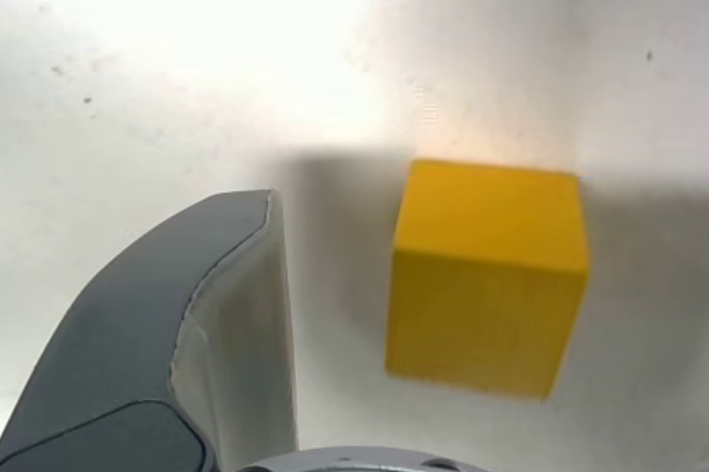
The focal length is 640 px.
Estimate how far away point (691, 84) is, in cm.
13.7
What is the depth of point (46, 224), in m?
0.216
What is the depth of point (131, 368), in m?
0.080
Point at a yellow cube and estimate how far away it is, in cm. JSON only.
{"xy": [492, 242], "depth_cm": 13.6}
